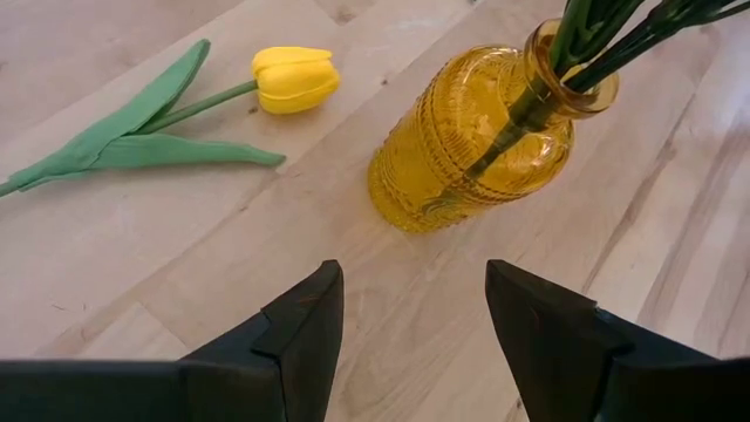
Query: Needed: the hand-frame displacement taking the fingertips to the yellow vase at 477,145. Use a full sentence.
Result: Getting the fingertips onto the yellow vase at 477,145 requires moving 0.026 m to the right, 0.031 m up and 0.044 m forward.
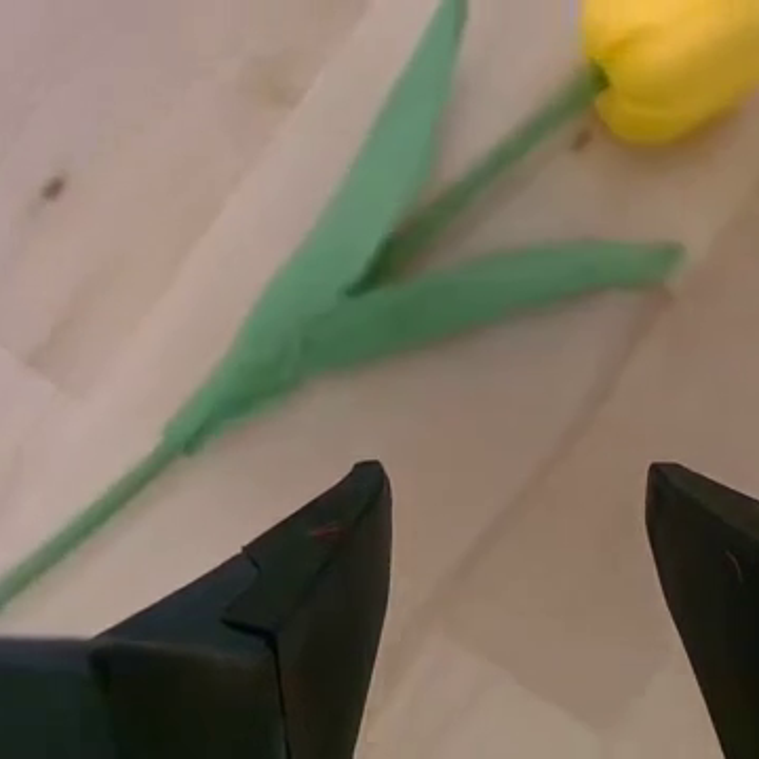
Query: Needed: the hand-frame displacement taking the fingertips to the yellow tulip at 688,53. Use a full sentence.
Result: Getting the fingertips onto the yellow tulip at 688,53 requires moving 0.032 m to the right, 0.070 m up and 0.040 m forward.
